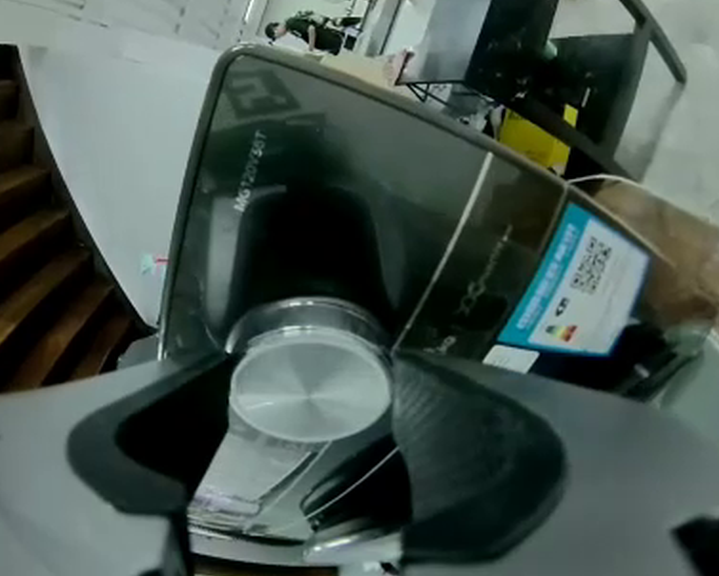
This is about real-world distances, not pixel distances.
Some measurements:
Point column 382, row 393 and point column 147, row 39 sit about 255.0 centimeters from each other.
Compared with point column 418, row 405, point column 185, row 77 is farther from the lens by 95.6 centimeters.
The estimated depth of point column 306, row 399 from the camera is 11.0 centimeters.
